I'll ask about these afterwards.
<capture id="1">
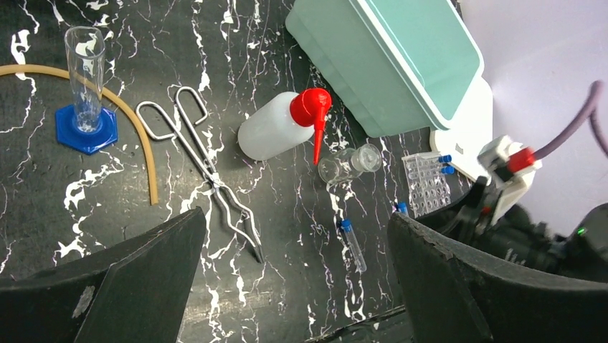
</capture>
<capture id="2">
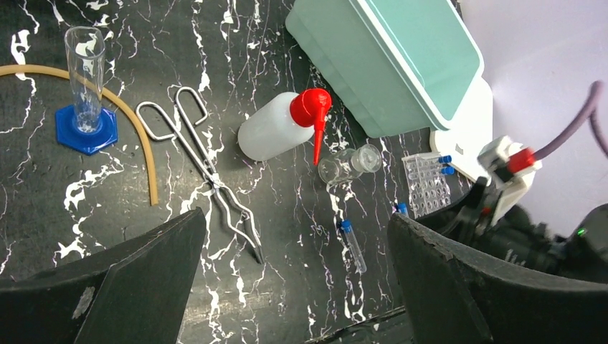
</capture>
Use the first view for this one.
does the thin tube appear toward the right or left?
left
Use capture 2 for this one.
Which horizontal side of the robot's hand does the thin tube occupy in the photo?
left
